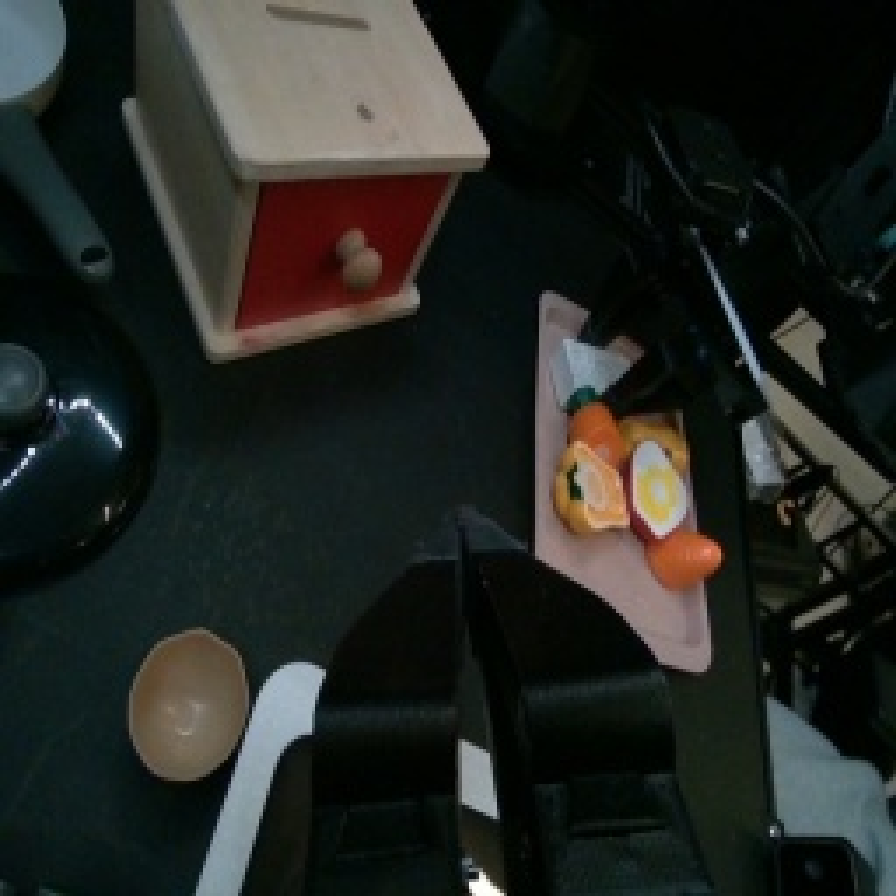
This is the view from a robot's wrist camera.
Should someone behind the camera, looking the same way, grab the carrot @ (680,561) with their right or left hand to avoid reaching across their body?
Right.
To drag the carrot toward the middle of the image, which side of it do you hold, left or right?
Left.
